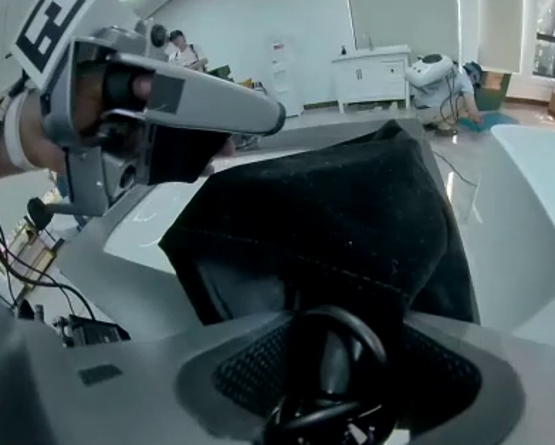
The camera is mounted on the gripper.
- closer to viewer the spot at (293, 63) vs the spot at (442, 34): The spot at (442, 34)
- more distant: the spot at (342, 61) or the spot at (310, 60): The spot at (310, 60)
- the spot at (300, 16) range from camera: 2.36 m
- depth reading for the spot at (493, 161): 0.53 m
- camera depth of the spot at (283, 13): 2.42 m
